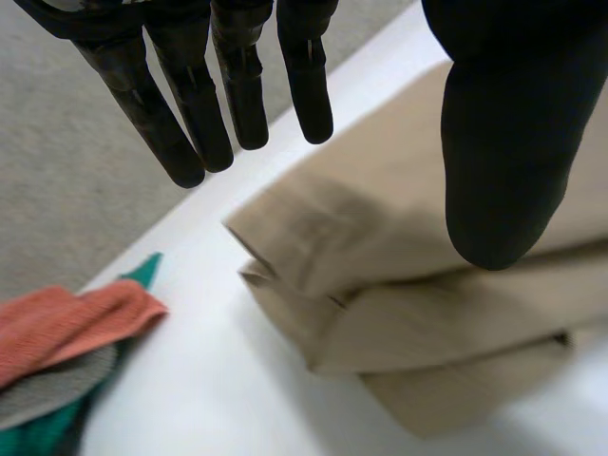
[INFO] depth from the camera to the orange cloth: 28.6 cm
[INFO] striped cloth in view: False
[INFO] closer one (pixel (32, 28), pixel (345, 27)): Pixel (32, 28)
